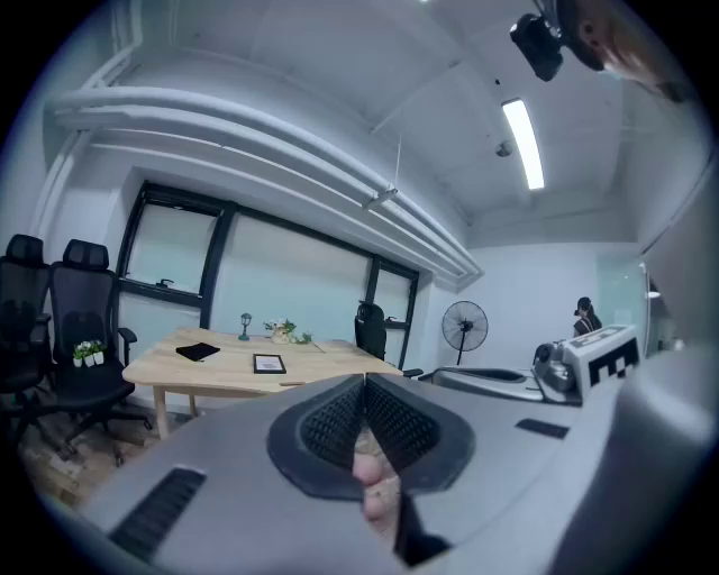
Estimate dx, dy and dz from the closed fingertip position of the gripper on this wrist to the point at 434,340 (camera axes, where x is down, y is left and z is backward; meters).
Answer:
(0.795, -1.155, -2.434)

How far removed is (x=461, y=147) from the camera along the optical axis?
161.1 centimetres

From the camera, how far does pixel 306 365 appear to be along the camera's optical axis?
852mm

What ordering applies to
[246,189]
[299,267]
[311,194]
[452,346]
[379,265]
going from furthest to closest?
[452,346] → [379,265] → [299,267] → [311,194] → [246,189]

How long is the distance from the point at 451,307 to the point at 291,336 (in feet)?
7.798

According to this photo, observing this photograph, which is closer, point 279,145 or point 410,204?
point 279,145

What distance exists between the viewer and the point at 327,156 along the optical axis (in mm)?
891

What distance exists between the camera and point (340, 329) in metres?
1.929

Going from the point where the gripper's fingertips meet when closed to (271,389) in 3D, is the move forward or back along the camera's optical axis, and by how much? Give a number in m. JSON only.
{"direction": "forward", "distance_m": 0.443}

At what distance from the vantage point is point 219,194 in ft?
3.434

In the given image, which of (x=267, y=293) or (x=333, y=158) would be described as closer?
(x=333, y=158)

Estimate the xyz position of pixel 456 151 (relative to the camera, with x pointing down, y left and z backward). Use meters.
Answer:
(-1.823, -1.246, -1.685)

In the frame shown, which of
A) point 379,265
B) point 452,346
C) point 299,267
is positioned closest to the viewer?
point 299,267

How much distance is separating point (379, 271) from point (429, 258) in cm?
83.9

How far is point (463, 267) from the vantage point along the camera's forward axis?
2.582 meters

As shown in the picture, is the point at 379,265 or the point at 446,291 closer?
the point at 379,265

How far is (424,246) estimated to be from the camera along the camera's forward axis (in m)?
2.097

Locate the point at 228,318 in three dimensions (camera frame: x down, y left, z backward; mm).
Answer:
(268, 1199, -1269)

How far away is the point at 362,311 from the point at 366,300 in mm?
644

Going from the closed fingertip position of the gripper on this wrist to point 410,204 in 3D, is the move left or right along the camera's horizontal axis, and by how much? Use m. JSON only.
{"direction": "right", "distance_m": 0.395}

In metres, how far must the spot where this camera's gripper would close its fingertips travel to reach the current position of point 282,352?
1.042

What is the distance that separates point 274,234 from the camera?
1489 millimetres

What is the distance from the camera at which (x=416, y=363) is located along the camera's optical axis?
2.346 meters

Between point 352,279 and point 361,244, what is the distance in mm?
428

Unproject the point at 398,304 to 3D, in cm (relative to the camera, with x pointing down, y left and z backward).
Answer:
(23.9, -52.5, -242.2)

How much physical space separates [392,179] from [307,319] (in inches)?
73.77

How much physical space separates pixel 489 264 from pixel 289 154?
313.7cm
